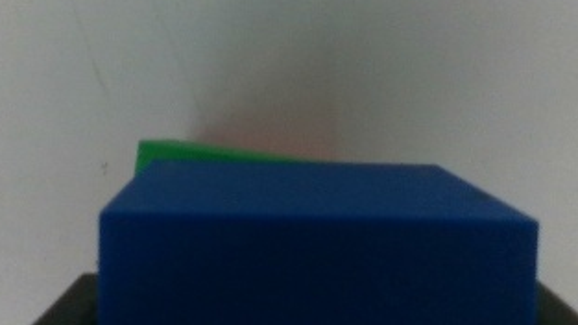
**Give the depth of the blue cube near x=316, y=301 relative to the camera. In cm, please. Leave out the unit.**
10.6

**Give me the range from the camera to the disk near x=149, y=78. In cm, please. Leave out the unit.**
disk not visible

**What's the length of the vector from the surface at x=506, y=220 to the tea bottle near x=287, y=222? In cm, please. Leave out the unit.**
no tea bottle visible

